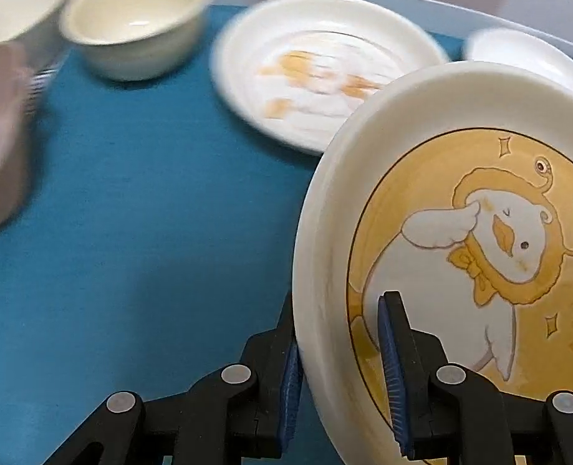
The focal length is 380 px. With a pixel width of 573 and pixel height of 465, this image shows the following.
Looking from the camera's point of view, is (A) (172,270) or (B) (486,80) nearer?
(B) (486,80)

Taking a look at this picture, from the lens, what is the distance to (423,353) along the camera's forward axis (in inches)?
3.39

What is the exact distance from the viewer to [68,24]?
227mm

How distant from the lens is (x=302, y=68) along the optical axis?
289mm

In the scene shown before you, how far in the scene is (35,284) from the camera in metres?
0.203

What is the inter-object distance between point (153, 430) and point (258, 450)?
0.074ft

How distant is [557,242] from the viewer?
148mm

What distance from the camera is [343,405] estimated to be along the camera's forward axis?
95 millimetres

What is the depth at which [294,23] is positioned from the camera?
0.303m

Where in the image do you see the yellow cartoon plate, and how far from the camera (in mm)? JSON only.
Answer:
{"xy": [499, 273], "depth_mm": 143}

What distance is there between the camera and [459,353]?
129mm

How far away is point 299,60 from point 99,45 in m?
0.161

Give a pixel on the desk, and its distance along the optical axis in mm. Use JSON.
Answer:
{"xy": [126, 273], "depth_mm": 214}

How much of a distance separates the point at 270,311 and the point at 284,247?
1.61 inches

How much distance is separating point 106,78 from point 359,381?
0.982ft

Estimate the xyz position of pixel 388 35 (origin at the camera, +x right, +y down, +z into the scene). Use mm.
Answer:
(84, -172, 293)

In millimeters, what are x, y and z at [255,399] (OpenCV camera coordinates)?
(-7, 36, 76)

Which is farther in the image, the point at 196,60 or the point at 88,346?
the point at 196,60

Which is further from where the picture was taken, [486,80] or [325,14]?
[325,14]
